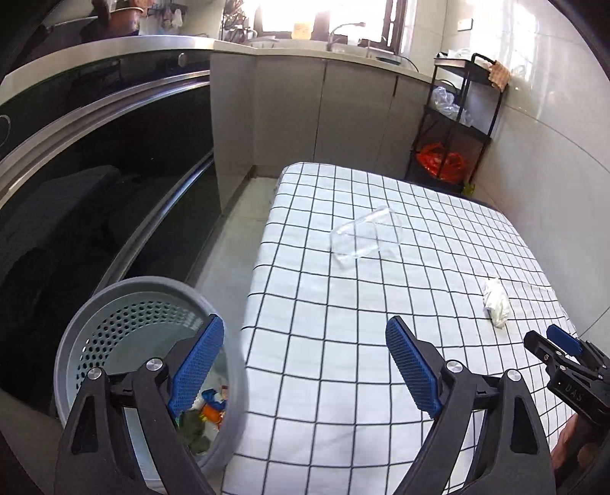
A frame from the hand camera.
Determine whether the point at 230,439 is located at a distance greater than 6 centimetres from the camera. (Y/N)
Y
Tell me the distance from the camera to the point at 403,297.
29.9 centimetres, roughly.
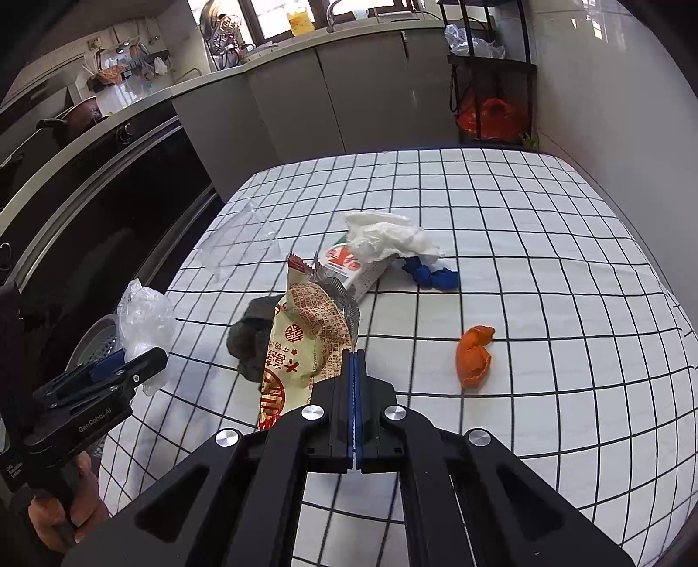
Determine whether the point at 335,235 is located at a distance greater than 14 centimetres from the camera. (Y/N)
Y
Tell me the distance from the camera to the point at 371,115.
96.4 centimetres, roughly.
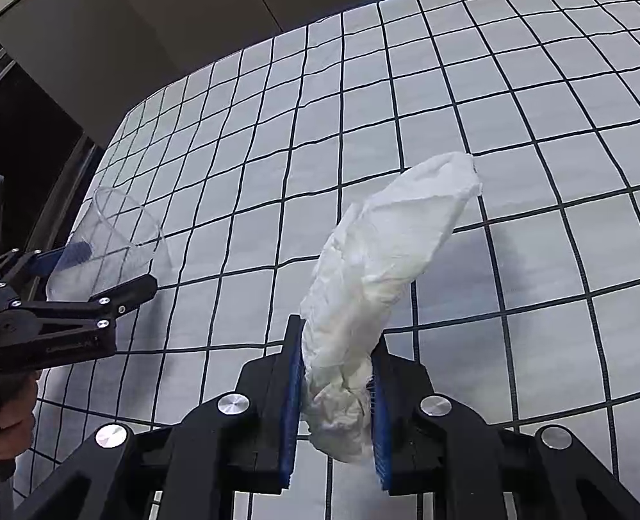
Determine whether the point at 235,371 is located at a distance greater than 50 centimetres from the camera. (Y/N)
N
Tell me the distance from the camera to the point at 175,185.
32.1 centimetres, roughly.
